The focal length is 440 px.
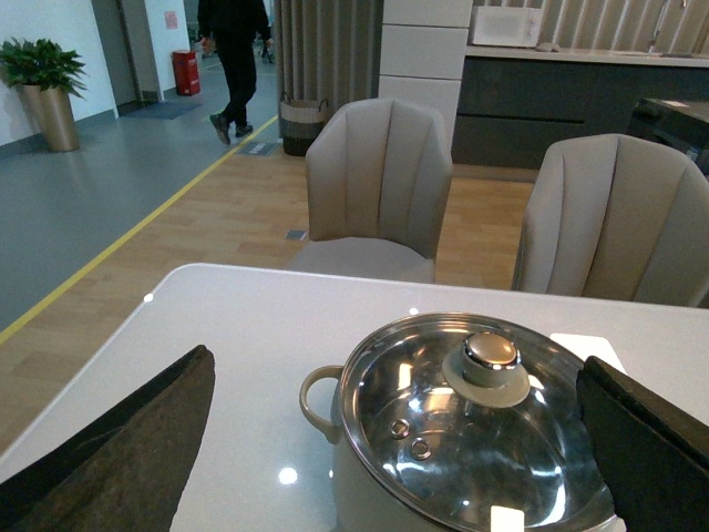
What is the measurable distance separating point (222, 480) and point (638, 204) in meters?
1.129

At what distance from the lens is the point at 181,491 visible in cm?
8.7

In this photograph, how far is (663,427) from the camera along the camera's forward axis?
0.076m

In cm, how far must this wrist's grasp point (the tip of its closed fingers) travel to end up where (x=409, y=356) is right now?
34.6

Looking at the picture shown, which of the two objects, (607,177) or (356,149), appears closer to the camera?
(607,177)

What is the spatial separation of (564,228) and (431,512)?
100.6cm

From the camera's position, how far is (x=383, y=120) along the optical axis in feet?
4.667

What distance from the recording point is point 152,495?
0.076m

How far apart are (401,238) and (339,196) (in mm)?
262

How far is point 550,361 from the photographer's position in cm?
41.9

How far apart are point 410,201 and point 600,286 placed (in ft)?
2.046

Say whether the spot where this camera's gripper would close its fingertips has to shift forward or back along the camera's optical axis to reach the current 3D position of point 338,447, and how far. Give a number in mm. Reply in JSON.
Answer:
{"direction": "forward", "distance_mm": 275}

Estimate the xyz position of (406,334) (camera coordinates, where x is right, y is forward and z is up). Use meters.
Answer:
(0.053, 0.451, -0.063)

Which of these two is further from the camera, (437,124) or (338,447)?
(437,124)

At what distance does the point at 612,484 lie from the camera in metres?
0.088

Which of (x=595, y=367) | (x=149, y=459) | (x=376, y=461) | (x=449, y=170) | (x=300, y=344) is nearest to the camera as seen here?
(x=149, y=459)

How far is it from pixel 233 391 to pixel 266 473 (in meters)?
0.135

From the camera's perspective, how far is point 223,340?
0.662m

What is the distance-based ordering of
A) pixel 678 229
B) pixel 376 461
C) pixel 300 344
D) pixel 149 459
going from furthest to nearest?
pixel 678 229
pixel 300 344
pixel 376 461
pixel 149 459

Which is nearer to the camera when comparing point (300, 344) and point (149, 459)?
point (149, 459)

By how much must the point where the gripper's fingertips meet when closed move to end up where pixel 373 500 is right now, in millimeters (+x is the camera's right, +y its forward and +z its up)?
(6, 225, -148)

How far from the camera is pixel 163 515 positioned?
81mm

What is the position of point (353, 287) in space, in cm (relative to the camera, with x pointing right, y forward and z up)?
(0.1, 79.1, -2.7)

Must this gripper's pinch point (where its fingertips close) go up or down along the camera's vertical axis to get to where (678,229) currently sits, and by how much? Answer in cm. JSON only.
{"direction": "up", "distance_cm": 12.3}

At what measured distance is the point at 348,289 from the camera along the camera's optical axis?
78.4 cm

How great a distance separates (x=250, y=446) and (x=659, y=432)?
48.4 centimetres

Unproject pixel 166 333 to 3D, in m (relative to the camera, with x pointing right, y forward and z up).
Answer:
(-0.286, 0.674, -0.092)
